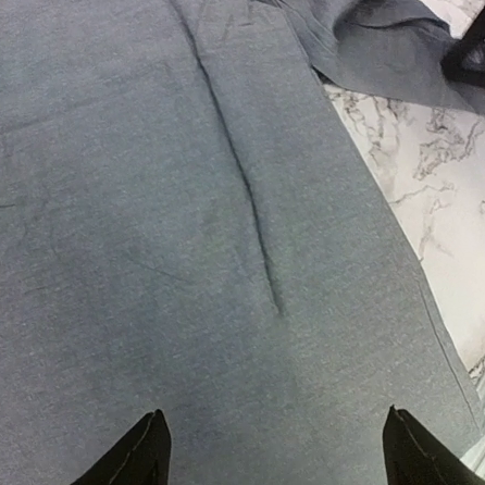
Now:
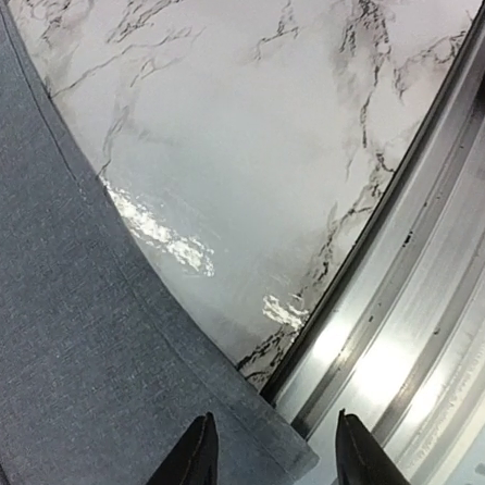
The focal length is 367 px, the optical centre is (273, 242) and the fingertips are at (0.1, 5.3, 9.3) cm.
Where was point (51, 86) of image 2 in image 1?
[385, 196]
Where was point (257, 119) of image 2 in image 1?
[482, 248]
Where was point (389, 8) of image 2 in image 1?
out of view
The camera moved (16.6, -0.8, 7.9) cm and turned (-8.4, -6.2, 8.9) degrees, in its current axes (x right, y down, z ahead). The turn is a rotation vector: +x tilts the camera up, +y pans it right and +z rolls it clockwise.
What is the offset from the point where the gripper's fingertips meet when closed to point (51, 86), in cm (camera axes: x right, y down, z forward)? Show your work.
In image 1: (385, 196)
Lens distortion: too large to triangulate
Depth by eye ≈ 11.6 cm
Right of the camera ≈ -8.6 cm
Down from the camera ≈ -6.0 cm
Offset = (right, down, depth) − fingertips = (-8.6, -6.0, 11.6) − (0.1, 5.3, 9.3) = (-8.7, -11.3, 2.3) cm
Would closing now pinch that exact spot? no
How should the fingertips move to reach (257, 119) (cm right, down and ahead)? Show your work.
In image 1: (482, 248)
Lens distortion: too large to triangulate
Depth by eye ≈ 12.2 cm
Right of the camera ≈ -0.6 cm
Down from the camera ≈ -4.3 cm
Offset = (right, down, depth) − fingertips = (-0.6, -4.3, 12.2) − (0.1, 5.3, 9.3) = (-0.7, -9.6, 2.9) cm
Would closing now pinch that exact spot? no
